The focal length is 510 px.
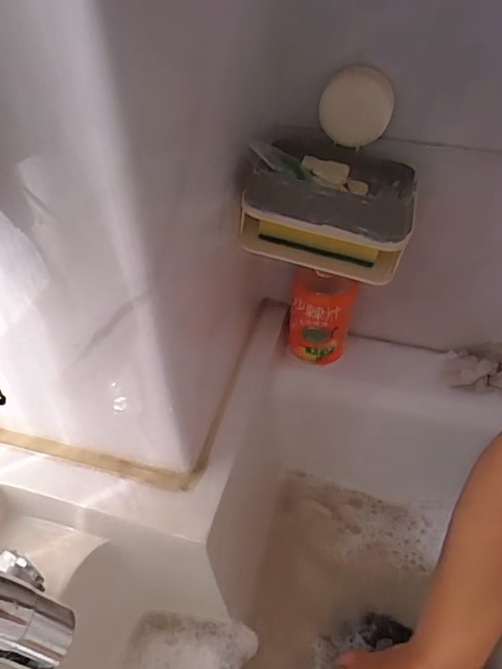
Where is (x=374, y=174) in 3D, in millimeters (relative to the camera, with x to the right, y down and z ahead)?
(98, -127, 409)

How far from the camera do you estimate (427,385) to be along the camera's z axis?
0.534 meters

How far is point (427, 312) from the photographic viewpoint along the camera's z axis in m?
0.528

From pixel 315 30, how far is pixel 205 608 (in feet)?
1.661

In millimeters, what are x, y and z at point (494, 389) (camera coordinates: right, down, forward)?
(243, 55, 514)

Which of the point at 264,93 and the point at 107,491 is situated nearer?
the point at 107,491

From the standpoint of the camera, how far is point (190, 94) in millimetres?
506

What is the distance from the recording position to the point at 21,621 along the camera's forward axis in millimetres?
164

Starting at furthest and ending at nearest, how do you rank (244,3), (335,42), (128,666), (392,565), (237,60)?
(392,565)
(128,666)
(237,60)
(335,42)
(244,3)

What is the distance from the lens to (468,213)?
1.445 ft

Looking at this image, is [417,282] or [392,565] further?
[392,565]

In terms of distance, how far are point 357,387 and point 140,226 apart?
0.337 m

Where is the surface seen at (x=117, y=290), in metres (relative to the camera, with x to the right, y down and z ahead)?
(-0.078, -0.026, 0.300)

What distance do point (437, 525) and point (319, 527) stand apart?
0.130 m

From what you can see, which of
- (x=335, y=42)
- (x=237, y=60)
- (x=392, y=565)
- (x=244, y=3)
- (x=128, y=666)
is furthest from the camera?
(x=392, y=565)

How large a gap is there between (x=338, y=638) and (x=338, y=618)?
21 mm

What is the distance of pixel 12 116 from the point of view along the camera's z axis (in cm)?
24.3

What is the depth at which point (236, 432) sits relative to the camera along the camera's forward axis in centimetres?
47.2

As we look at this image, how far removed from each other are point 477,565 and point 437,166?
31.1 cm

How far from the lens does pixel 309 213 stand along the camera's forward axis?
0.370 meters

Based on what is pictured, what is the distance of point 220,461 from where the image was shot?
44.9 cm

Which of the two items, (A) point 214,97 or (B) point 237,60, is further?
(A) point 214,97

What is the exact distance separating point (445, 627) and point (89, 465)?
319 millimetres
